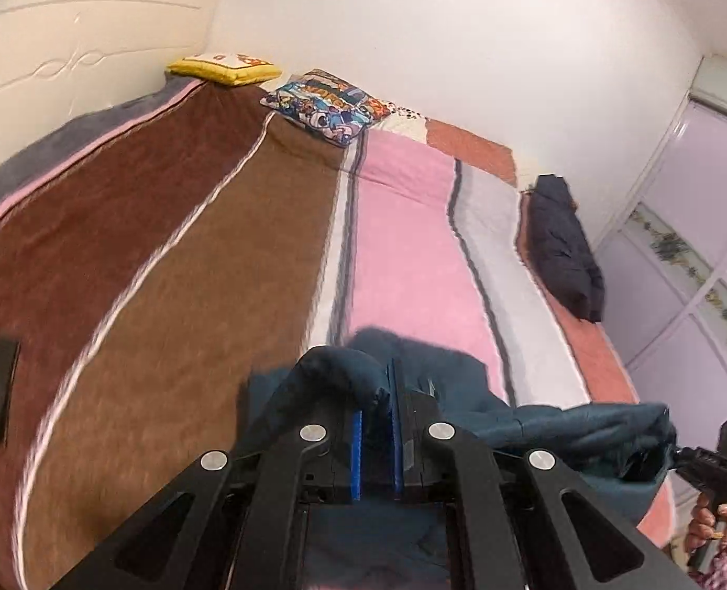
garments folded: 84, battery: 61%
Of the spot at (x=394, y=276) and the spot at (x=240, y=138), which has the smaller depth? The spot at (x=394, y=276)
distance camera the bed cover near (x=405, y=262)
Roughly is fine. 0.75 metres
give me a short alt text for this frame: Black gripper holding dark teal fabric above a striped bed.
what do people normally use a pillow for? It supports the head and neck when someone is lying down.
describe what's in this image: A two-jaw black gripper is over a dark teal piece of fabric on a bed with a striped cover, with some pillows and a dark bundle further back.
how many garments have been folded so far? 84 garments
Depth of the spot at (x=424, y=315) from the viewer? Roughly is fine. 0.63 metres
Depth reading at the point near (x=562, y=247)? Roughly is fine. 1.06 metres
